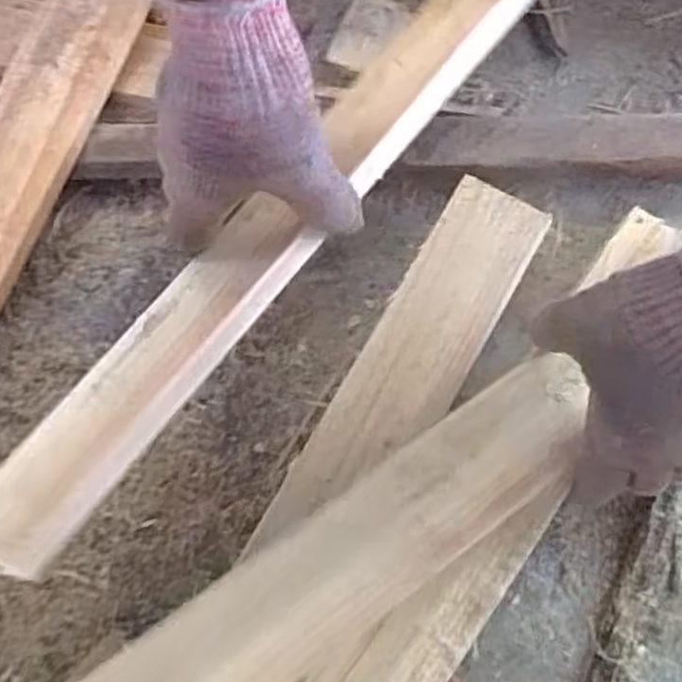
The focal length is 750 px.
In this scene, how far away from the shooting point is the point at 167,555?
46.4 centimetres

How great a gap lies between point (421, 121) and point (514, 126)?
0.09 meters

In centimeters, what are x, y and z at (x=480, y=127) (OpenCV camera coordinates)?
(9.1, -13.9, 47.3)

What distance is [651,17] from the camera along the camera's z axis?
1.675 feet

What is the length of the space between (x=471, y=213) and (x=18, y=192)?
0.28 m

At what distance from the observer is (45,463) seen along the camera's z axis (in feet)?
1.27

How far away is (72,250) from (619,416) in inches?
14.22

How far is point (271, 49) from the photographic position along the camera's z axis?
0.33m

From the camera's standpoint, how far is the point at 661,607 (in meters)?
0.43

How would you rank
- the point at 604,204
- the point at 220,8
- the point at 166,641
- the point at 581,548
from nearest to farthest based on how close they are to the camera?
the point at 220,8 → the point at 166,641 → the point at 581,548 → the point at 604,204

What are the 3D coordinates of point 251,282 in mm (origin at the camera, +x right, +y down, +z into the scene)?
(-44, -31, 393)

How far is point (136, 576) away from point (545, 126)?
1.203 feet

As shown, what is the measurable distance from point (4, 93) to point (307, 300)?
0.23 metres

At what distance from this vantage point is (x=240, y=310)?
1.270ft

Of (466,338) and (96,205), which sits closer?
(466,338)

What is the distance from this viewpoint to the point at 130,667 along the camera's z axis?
388 mm

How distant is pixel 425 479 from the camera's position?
40.9 centimetres

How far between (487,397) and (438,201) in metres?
0.15

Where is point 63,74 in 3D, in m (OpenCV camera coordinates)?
(-0.177, -0.173, 0.496)

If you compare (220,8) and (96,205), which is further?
(96,205)

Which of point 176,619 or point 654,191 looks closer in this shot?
point 176,619

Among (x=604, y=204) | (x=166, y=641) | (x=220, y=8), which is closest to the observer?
(x=220, y=8)

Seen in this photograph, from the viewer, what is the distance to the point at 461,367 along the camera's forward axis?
447mm
